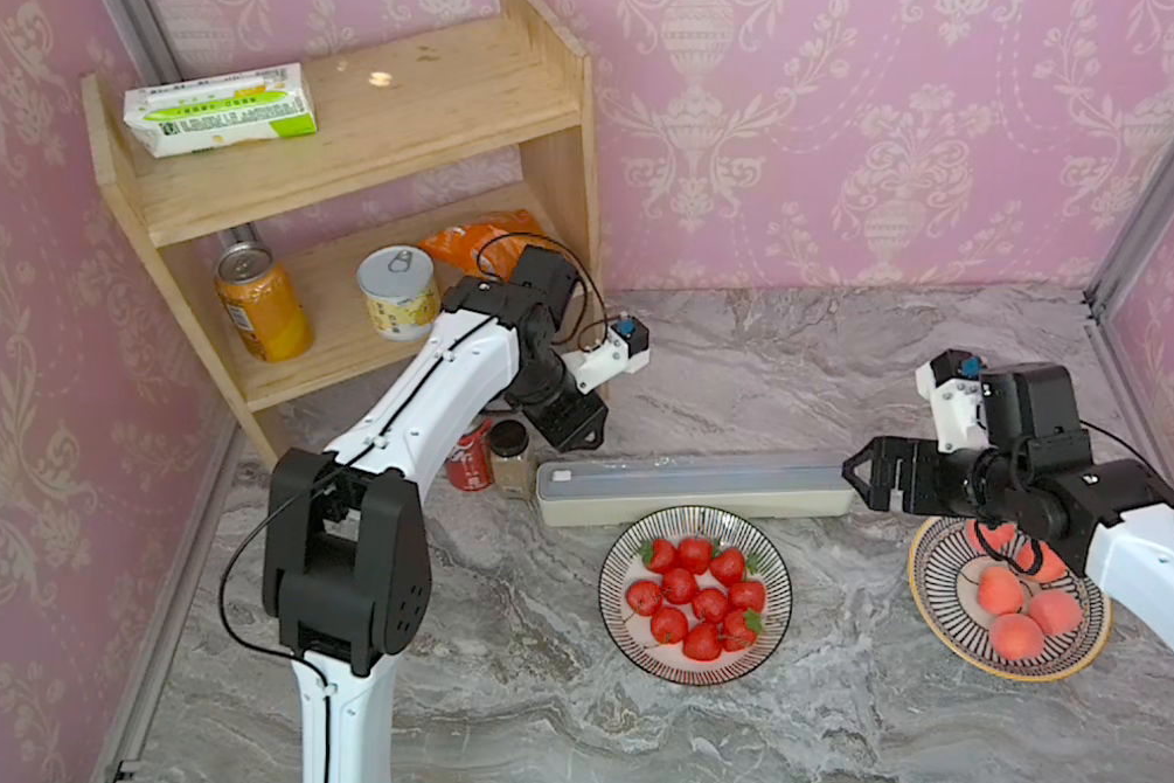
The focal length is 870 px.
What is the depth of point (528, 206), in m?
1.025
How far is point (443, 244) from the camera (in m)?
0.921
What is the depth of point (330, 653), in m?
0.575
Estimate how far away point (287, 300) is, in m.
0.834
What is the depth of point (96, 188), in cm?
64.3
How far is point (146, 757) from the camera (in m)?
0.849
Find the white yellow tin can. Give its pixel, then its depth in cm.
(397, 284), 86.4 cm
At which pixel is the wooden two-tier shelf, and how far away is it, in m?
(315, 226), 1.170 m
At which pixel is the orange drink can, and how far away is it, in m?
(261, 298), 0.801 m
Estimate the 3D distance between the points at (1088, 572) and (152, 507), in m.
0.945
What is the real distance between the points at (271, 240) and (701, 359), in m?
0.612
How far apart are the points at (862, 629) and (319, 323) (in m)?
0.661
